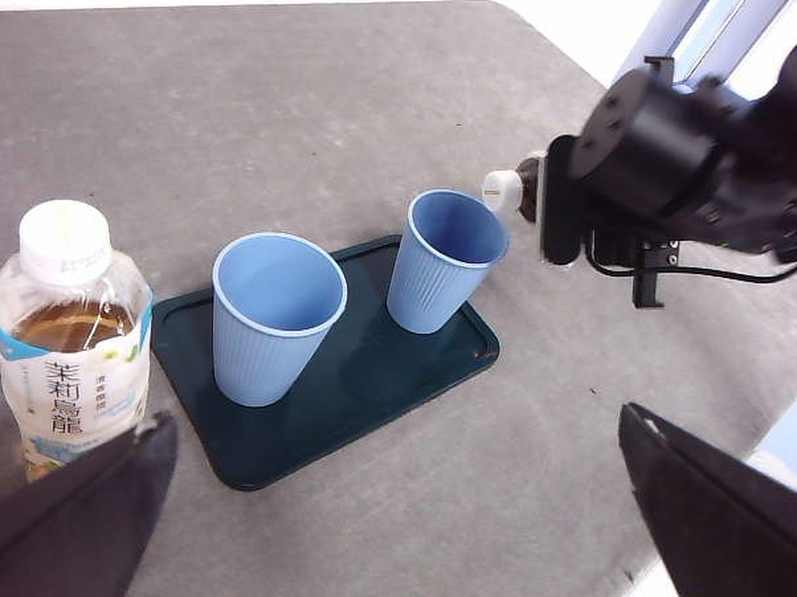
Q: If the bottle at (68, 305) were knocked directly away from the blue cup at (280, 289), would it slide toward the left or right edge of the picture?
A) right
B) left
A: B)
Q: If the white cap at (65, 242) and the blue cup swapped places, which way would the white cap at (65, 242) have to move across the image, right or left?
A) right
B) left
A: A)
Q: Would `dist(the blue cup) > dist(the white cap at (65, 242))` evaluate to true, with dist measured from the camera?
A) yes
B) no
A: A)
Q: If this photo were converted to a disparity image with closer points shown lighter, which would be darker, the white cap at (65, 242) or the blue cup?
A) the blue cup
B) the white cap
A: A)
